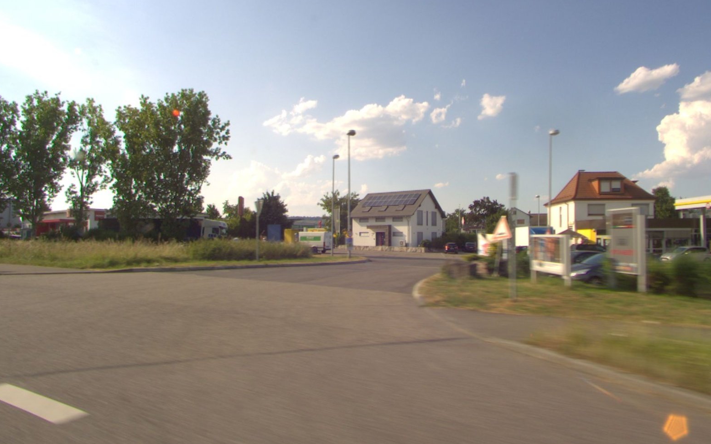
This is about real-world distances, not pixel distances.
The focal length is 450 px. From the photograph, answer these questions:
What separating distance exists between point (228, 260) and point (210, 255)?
984 millimetres

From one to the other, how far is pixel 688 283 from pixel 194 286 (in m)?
12.5

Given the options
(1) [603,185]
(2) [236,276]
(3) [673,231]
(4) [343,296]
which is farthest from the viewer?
(1) [603,185]

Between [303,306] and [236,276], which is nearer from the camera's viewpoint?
[303,306]

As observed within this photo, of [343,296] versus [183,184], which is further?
[183,184]

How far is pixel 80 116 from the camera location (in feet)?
181

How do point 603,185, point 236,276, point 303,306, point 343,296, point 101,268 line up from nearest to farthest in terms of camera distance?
point 303,306
point 343,296
point 236,276
point 101,268
point 603,185

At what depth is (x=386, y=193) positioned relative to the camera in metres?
77.7

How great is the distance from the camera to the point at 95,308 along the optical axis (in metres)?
8.63

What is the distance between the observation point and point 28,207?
50.8 m

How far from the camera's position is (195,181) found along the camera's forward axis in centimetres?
5188

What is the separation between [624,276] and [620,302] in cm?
409

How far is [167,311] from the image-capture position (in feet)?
27.5

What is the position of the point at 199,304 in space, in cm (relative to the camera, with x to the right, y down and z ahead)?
(-326, 165, 930)

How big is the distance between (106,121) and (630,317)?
2156 inches

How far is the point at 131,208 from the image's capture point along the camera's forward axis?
52.8 metres

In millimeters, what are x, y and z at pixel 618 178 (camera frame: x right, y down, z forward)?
(30597, -4873, 52365)

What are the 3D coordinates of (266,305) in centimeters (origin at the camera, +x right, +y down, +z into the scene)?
(-184, 166, 920)

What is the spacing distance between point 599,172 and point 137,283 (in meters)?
57.5

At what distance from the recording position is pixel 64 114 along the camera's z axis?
55002 millimetres

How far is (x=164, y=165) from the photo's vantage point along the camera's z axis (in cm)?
4819

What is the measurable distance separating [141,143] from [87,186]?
12095 mm

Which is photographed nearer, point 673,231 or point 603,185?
point 673,231
